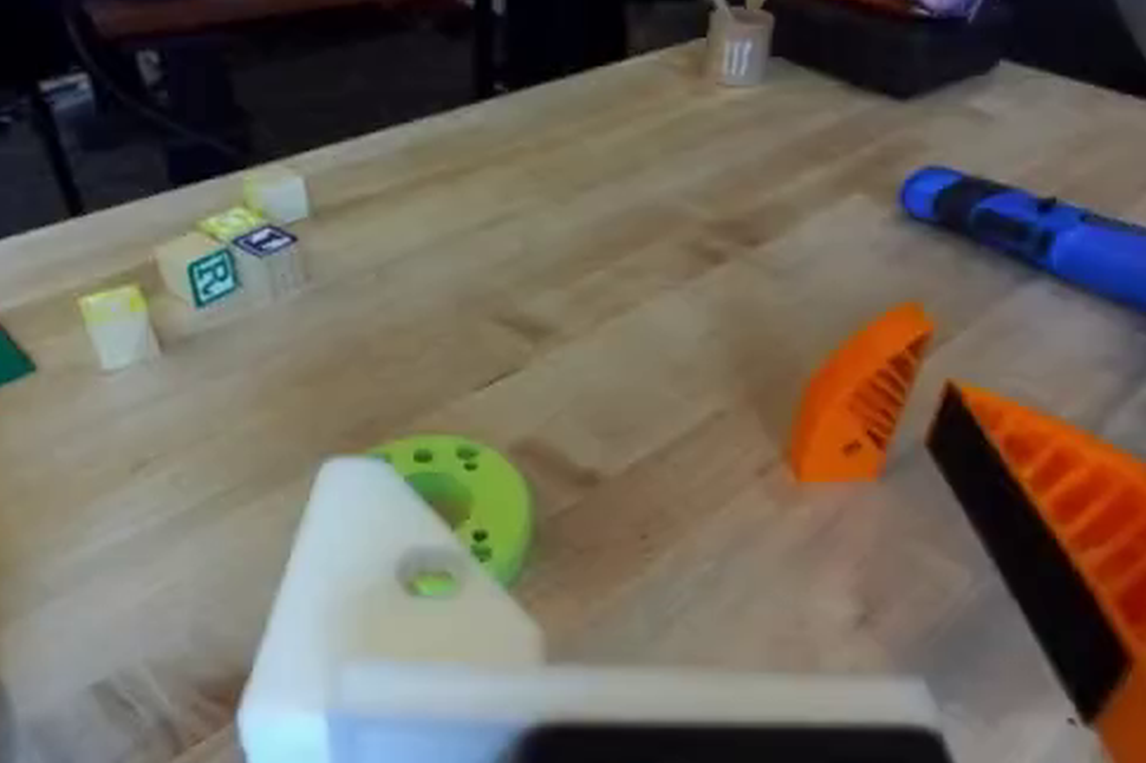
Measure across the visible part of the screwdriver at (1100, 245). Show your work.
Actual span ~ 4.6 cm
Opposite edges: (1086, 289), (1110, 217)
Span in pixels = sqrt((1110 - 1086)**2 + (289 - 217)**2) = 76 px
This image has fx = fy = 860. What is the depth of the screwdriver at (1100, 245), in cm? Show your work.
Distance = focal length * actual span / span in pixels = 860 * 4.6 / 76 = 52.1 cm
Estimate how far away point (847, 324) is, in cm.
51.6
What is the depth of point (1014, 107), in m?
0.80
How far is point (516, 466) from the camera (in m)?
0.41
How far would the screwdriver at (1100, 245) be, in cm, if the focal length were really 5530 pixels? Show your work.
Distance = focal length * actual span / span in pixels = 5530 * 4.6 / 76 = 334.7 cm
